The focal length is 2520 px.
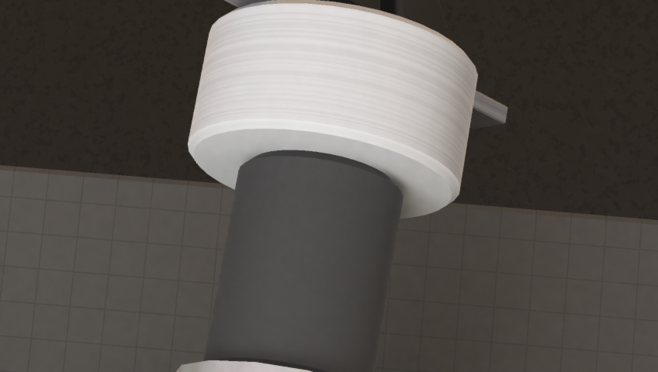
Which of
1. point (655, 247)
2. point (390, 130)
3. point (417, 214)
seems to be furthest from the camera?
point (655, 247)

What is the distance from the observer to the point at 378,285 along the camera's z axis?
0.713 meters

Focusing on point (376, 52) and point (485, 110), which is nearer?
point (376, 52)

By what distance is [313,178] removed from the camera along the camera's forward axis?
2.325 feet

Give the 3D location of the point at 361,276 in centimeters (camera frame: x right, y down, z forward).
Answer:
(0.9, 2.5, 70.7)

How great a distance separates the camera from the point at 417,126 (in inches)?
27.80

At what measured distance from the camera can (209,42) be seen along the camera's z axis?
0.736 m

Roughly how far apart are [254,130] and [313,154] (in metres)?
0.019

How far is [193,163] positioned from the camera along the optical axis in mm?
1682

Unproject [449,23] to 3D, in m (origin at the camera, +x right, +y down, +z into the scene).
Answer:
(0.081, -0.109, 1.696)

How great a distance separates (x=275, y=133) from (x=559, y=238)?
0.183 meters

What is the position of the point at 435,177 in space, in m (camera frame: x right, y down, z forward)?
(0.030, -0.002, 0.719)

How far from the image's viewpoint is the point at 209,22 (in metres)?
1.698

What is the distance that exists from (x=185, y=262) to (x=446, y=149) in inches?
6.66

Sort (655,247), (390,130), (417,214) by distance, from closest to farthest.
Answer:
(390,130), (417,214), (655,247)

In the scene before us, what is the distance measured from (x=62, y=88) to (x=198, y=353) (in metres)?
0.858

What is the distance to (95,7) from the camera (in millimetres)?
1701

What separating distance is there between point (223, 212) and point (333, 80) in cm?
16.9

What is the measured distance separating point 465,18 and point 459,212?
0.847 meters

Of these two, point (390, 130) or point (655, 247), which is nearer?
point (390, 130)

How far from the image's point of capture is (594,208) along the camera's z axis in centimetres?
167.4

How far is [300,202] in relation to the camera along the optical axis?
70.7 cm

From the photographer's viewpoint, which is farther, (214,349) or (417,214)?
(417,214)
